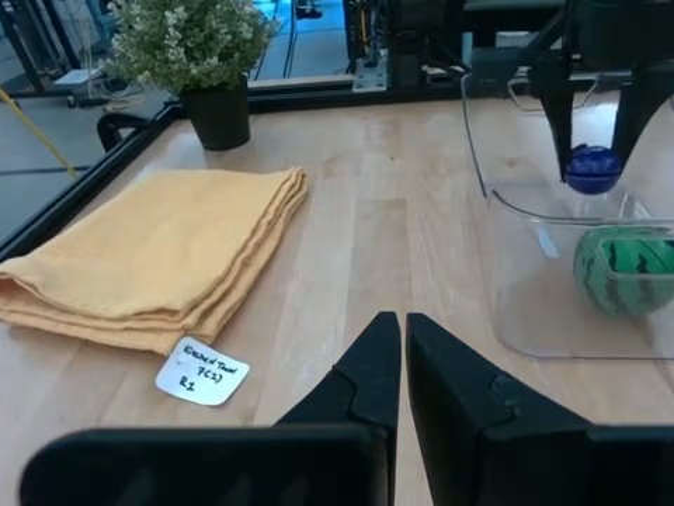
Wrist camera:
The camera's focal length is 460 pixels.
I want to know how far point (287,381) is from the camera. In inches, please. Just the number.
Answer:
11.1
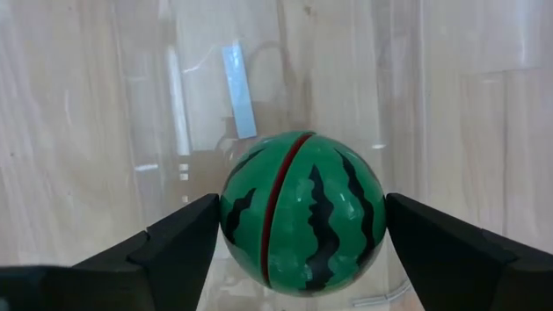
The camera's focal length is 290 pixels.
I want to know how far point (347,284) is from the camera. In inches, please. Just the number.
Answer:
3.7
